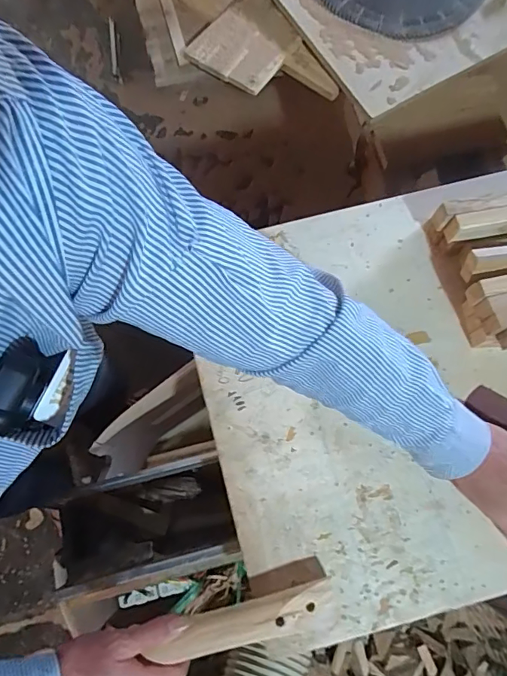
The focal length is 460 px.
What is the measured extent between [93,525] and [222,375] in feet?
1.26

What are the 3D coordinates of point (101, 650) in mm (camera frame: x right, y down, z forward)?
(-148, 303, 453)

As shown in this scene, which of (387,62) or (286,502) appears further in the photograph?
(387,62)

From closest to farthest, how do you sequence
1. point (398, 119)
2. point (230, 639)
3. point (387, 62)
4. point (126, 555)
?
point (230, 639) < point (126, 555) < point (387, 62) < point (398, 119)

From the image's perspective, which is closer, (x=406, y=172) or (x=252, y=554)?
(x=252, y=554)

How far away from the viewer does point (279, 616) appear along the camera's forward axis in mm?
482

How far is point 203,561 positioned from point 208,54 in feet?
2.79

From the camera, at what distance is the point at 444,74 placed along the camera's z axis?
30.70 inches

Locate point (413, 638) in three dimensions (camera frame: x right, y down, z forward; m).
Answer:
(0.359, 0.673, 1.049)

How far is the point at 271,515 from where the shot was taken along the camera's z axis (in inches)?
21.41

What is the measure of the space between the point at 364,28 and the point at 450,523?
31.97 inches

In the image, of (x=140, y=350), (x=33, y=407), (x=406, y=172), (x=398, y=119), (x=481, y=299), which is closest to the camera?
(x=33, y=407)

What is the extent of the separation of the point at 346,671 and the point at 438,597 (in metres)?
0.68

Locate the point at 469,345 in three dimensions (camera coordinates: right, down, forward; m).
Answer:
(0.279, 0.009, 0.593)

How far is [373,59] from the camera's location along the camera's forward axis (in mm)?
779

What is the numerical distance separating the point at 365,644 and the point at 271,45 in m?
1.26

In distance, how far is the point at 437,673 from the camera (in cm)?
102.4

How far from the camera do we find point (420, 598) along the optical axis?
517 mm

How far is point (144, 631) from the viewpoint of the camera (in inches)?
18.69

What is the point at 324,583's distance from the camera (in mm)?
503

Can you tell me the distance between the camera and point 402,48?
789 mm

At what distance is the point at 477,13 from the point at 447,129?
0.26 metres

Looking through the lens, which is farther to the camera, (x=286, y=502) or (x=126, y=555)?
(x=126, y=555)
